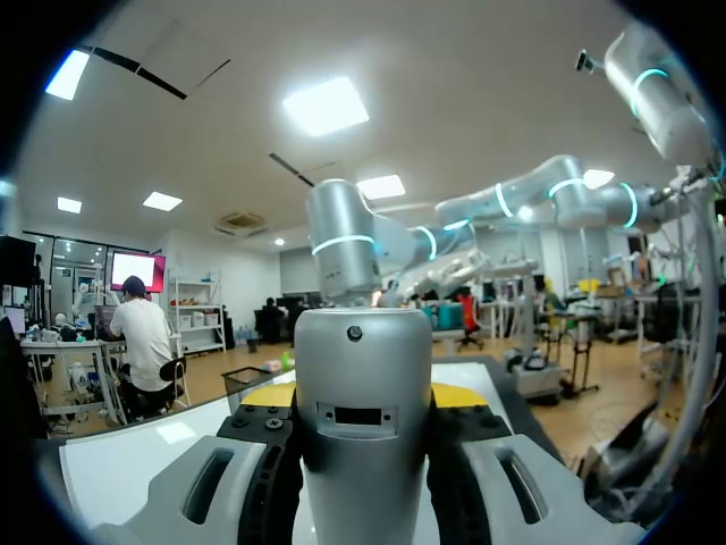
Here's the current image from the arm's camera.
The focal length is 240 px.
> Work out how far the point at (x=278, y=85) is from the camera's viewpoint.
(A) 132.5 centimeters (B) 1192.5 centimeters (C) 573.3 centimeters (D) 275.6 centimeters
(A)
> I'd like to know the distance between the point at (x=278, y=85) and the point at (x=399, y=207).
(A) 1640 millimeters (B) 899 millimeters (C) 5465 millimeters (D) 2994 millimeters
(D)
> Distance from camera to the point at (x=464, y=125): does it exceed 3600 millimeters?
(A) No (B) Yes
(A)
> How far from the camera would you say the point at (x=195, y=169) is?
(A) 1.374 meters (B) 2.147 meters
(B)
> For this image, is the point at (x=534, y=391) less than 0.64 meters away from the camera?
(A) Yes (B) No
(B)
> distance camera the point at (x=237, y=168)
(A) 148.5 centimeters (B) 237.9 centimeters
(B)
